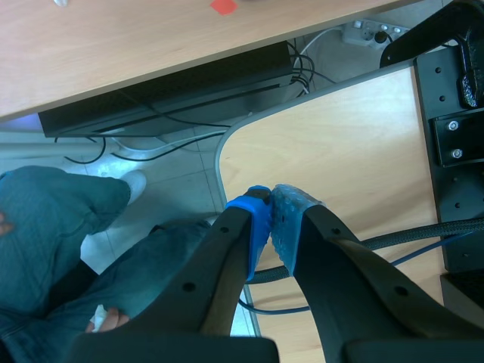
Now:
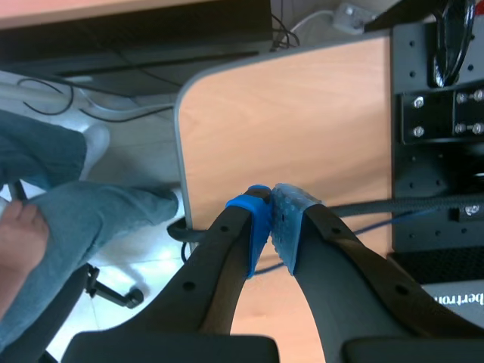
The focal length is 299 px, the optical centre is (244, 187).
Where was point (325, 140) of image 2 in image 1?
[363, 171]
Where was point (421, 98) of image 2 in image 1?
[455, 121]
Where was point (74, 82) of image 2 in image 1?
[108, 134]
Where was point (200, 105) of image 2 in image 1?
[238, 154]
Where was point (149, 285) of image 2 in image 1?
hidden
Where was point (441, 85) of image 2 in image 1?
[474, 105]
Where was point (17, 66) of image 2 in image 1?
[62, 131]
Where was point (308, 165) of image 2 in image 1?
[348, 197]
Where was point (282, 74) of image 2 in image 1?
[313, 115]
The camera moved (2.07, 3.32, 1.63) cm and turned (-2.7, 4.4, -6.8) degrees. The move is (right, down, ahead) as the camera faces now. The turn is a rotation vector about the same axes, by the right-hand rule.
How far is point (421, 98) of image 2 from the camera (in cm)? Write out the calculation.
Match in image 1: (455, 121)
Lens distortion: small
Without the rotation = (455, 121) rotated by (2.7, -4.4, 6.8) degrees = (431, 133)
Shift in y = 133 - 98 = 35 px
Pixels from centre = 133 - 187 = -54 px
Depth = (focal length · move down - pixels from centre · move ahead) / shift = (299 · 3.32 - (-54) · 1.63) / 35 = (992.68 - (-88.02)) / 35 = 1080.7 / 35 = 30.9 cm
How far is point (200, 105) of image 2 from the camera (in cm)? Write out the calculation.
Match in image 1: (238, 154)
Lens distortion: small
Without the rotation = (238, 154) rotated by (2.7, -4.4, 6.8) degrees = (220, 138)
Shift in y = 138 - 105 = 33 px
Pixels from centre = 138 - 187 = -49 px
Depth = (focal length · move down - pixels from centre · move ahead) / shift = (299 · 3.32 - (-49) · 1.63) / 33 = (992.68 - (-79.87)) / 33 = 1072.55 / 33 = 32.5 cm
